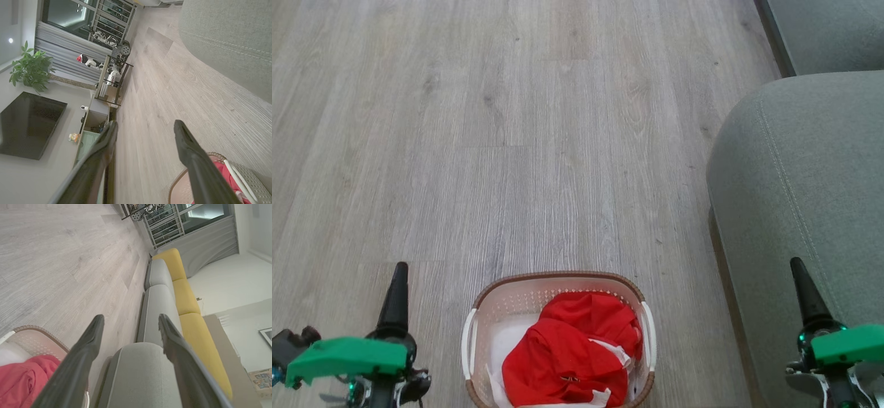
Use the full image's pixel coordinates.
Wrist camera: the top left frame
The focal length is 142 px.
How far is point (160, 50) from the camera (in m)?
1.514
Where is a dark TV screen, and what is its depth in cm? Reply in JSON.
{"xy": [20, 125], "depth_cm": 208.2}
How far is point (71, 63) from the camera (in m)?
3.640
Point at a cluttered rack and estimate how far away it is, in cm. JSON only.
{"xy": [113, 73], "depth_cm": 325.7}
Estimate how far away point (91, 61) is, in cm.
335.7
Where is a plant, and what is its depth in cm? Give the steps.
Pixel: (31, 71)
Opposite edges: (15, 60), (48, 80)
Apparent size = √((48 − 15)² + (80 − 60)²) = 39 px
True size ≈ 87.5 cm
Distance = focal length × true size ÷ apparent size = 142 × 87.5 ÷ 39 = 318.6 cm
